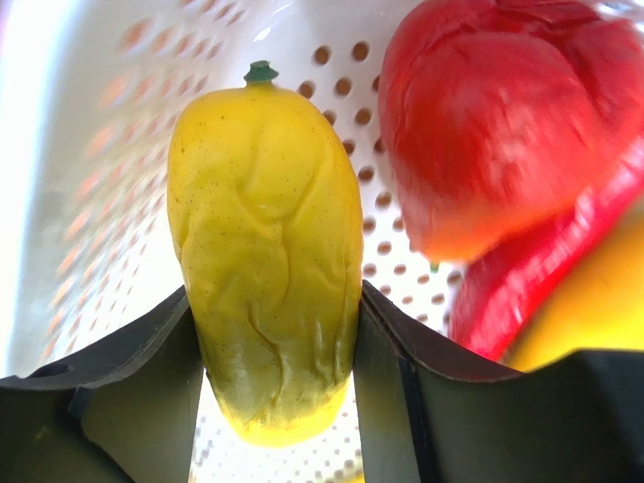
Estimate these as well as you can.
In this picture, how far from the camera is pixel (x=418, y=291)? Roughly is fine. 19 centimeters.
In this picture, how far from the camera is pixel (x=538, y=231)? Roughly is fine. 14 centimeters.
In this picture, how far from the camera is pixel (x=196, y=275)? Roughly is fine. 10 centimeters.
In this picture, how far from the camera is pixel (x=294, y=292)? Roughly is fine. 10 centimeters.
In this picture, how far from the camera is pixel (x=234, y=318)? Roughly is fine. 10 centimeters.
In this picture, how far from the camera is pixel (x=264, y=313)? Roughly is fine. 10 centimeters.
